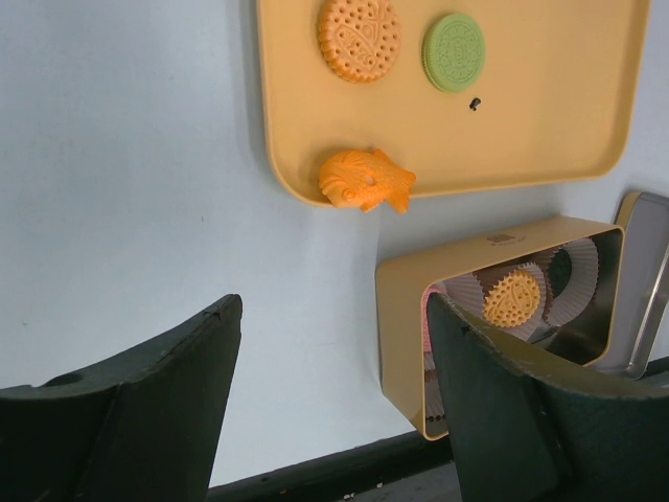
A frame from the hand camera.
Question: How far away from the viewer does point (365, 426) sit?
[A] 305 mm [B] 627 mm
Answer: A

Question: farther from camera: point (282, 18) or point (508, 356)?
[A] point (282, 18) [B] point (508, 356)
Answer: A

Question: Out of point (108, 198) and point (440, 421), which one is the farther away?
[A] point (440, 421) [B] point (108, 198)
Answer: A

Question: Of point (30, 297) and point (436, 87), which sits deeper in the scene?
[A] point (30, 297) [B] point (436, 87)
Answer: B

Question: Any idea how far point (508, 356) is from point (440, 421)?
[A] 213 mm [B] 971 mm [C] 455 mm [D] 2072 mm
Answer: A

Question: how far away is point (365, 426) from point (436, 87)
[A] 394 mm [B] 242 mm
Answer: B

